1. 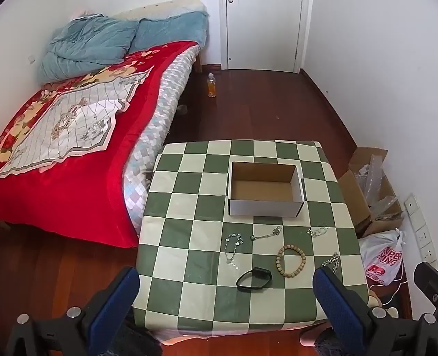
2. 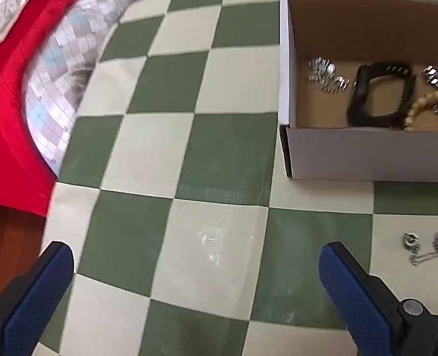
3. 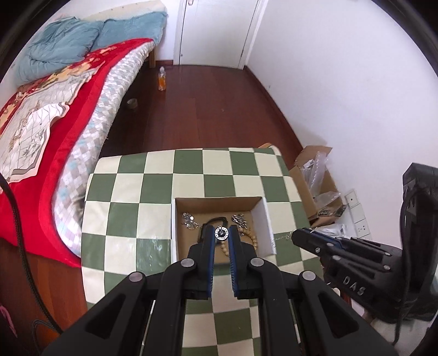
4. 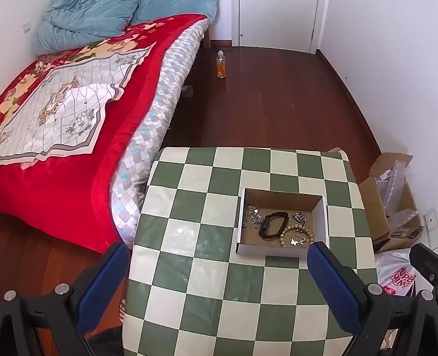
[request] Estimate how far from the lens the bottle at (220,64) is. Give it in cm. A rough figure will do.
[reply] 148
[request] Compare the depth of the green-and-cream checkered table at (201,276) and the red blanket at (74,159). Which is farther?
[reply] red blanket
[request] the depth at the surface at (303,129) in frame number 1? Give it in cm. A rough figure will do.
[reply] 143
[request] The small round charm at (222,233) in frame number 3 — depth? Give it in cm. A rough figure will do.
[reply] 13
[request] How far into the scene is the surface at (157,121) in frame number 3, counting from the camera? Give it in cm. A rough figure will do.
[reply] 106
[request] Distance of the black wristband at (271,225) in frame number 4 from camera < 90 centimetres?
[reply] Yes
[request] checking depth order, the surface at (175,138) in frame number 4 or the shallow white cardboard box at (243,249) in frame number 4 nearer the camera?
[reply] shallow white cardboard box at (243,249) in frame number 4
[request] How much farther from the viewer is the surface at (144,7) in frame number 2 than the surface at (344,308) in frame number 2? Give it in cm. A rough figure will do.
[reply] 26
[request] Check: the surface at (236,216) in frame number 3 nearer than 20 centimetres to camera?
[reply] No
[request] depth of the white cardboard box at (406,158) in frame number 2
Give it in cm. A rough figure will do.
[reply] 15
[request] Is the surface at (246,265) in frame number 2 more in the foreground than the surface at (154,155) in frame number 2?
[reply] Yes
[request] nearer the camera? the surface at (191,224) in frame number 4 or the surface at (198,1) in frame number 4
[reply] surface at (191,224) in frame number 4
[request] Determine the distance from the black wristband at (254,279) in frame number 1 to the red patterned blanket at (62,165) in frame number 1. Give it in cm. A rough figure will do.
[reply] 70
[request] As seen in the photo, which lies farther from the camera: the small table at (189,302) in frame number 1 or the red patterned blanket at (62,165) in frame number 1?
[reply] red patterned blanket
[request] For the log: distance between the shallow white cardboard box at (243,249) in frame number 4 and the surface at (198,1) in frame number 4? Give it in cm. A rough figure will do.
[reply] 184
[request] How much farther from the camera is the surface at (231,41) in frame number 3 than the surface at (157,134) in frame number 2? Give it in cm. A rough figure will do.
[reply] 118
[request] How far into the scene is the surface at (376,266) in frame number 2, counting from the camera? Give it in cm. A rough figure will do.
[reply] 17
